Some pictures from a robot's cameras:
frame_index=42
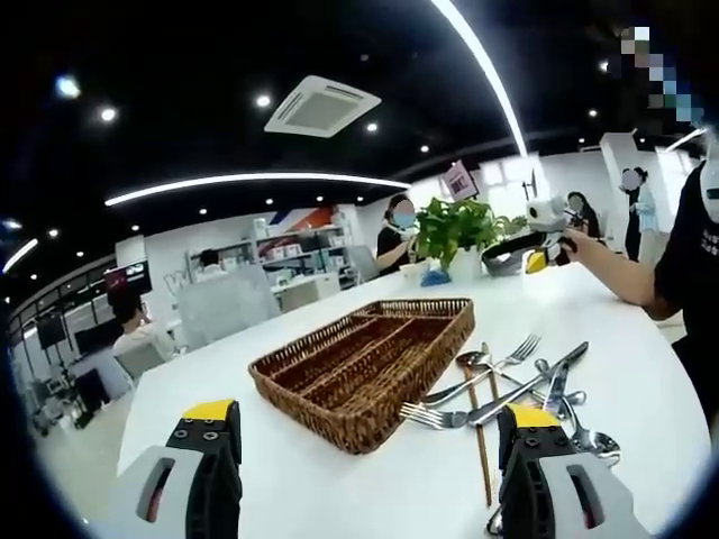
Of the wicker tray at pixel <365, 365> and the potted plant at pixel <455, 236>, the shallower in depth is the wicker tray.
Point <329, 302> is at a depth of 39.4 inches.
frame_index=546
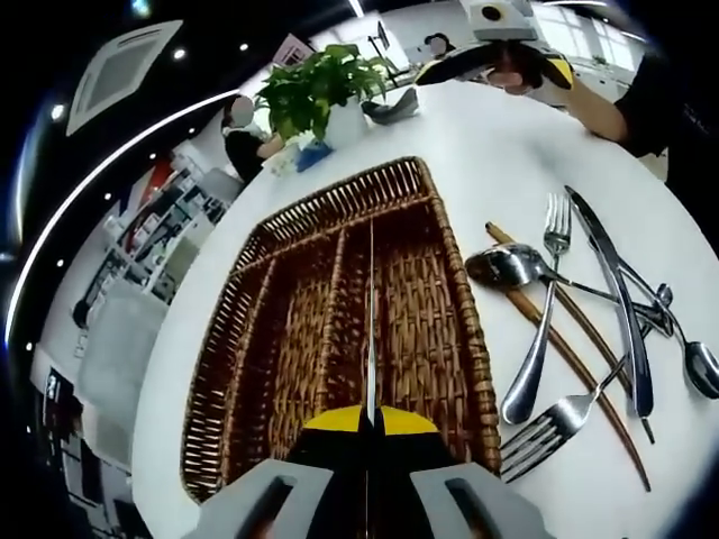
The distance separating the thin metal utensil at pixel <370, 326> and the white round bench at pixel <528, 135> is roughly 15.0 inches.
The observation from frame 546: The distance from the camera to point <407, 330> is 6.5 inches.
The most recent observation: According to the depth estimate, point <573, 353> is 4.1 inches from the camera.
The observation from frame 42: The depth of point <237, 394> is 13.2 inches.
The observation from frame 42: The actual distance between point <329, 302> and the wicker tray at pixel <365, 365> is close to 28.1 inches.
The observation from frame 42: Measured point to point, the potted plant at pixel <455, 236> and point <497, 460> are 27.9 inches apart.
